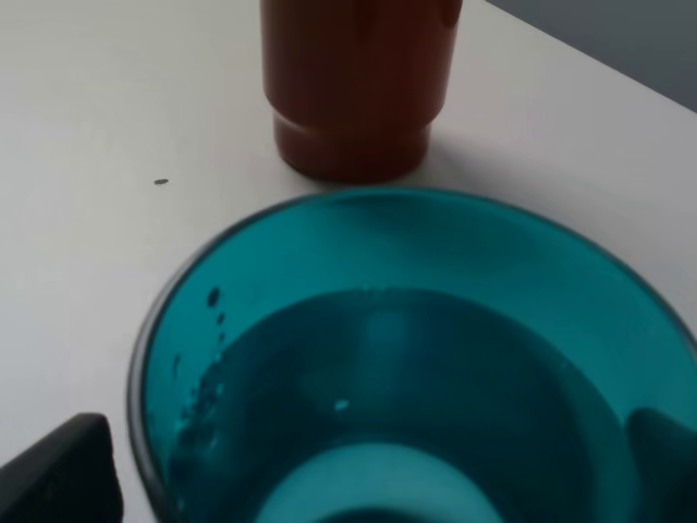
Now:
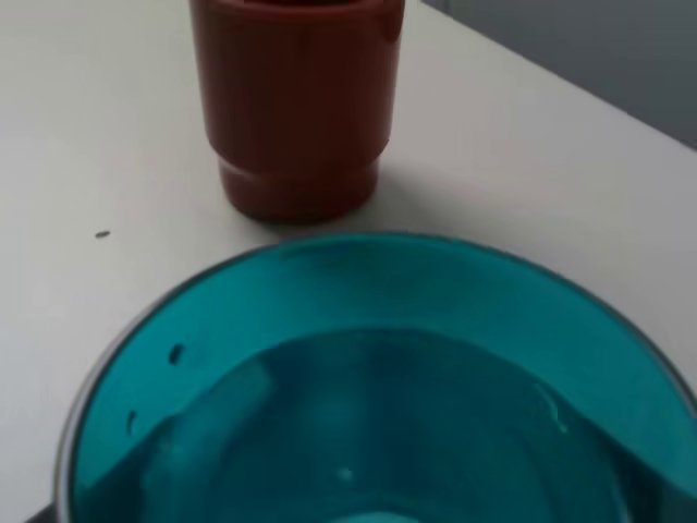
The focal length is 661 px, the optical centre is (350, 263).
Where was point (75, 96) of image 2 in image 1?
[136, 56]
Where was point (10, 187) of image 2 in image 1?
[73, 133]
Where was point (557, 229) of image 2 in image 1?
[605, 203]
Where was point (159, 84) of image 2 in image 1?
[217, 49]
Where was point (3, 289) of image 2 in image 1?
[66, 222]
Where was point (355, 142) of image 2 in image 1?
[411, 102]
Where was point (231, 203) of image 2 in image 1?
[284, 159]
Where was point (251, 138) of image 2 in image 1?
[310, 92]
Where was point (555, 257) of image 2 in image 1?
[603, 229]
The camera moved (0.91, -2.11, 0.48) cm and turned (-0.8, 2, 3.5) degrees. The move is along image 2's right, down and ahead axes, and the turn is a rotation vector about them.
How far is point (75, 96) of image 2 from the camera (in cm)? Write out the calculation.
Same point in image 1: (136, 56)
Lens distortion: small
Corrected for the turn = (136, 56) rotated by (0.8, -2, -3.5) degrees = (96, 58)
Shift in y = 58 - 96 = -38 px
Pixels from centre = 58 - 263 = -205 px
Depth = (focal length * move down - pixels from centre * move ahead) / shift = (661 * (-2.11) - (-205) * 0.48) / (-38) = (-1394.71 - (-98.4)) / (-38) = -1296.31 / (-38) = 34.1 cm
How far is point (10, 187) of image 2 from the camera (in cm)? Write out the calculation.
Same point in image 1: (73, 133)
Lens distortion: small
Corrected for the turn = (73, 133) rotated by (0.8, -2, -3.5) degrees = (37, 139)
Shift in y = 139 - 187 = -48 px
Pixels from centre = 139 - 263 = -124 px
Depth = (focal length * move down - pixels from centre * move ahead) / shift = (661 * (-2.11) - (-124) * 0.48) / (-48) = (-1394.71 - (-59.52)) / (-48) = -1335.19 / (-48) = 27.8 cm
